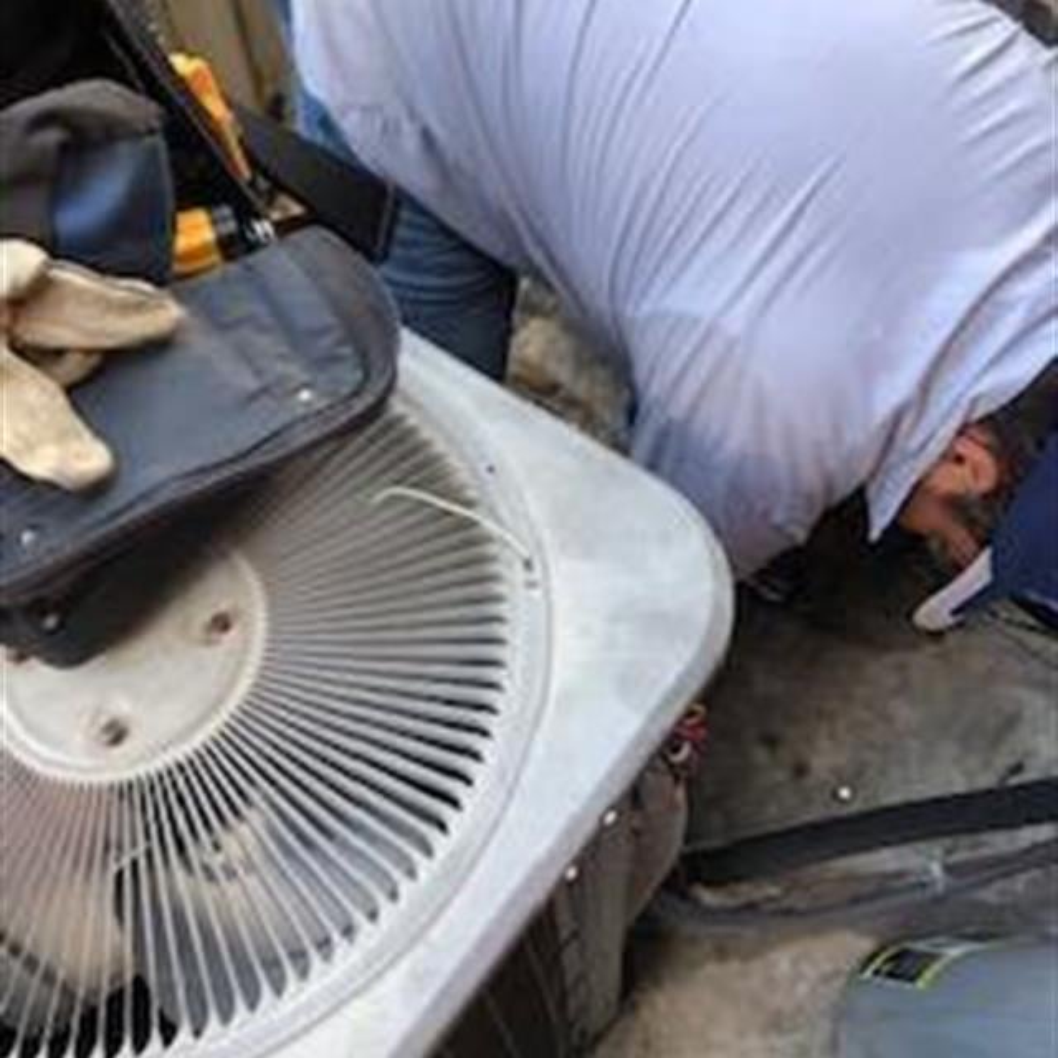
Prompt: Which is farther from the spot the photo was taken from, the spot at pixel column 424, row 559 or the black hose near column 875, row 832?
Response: The black hose near column 875, row 832 is further away.

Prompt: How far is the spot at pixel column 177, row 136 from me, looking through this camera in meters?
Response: 2.38 m or so.

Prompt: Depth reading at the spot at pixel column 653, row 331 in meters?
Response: Looks like 2.57 m.

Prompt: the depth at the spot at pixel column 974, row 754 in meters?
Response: Its depth is about 3.12 m.

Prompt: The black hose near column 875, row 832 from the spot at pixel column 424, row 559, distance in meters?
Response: approx 0.86 m

